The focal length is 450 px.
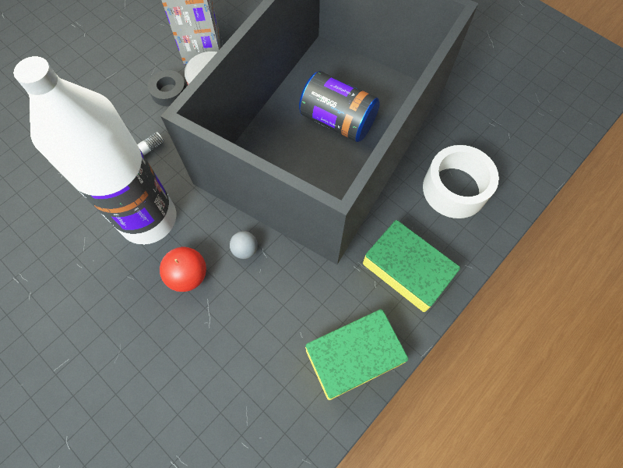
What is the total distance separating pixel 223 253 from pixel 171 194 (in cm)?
13.2

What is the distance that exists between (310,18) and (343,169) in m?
0.268

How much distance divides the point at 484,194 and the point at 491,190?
0.042 ft

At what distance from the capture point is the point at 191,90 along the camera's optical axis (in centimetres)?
56.8

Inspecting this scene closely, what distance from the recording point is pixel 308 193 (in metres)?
0.512

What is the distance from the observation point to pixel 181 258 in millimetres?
601

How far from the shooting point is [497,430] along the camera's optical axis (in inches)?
49.86

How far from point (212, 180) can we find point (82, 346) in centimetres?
28.6

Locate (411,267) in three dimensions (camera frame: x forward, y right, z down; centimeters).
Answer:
(61.7, 13.7, 4.6)

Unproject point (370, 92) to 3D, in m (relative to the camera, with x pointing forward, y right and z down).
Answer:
(0.777, 0.101, -0.243)

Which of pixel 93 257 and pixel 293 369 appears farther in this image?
pixel 93 257

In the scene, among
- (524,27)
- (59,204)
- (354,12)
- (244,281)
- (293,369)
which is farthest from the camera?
(524,27)

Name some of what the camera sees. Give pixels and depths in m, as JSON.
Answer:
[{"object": "can", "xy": [339, 106], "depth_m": 0.682}, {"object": "ball", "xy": [243, 245], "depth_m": 0.629}, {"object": "sponge", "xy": [410, 265], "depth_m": 0.618}]

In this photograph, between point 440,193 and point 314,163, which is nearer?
point 440,193

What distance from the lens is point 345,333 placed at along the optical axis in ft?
1.905

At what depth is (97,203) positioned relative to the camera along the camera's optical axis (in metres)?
0.547

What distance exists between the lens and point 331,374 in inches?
22.08

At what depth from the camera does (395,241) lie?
0.632m
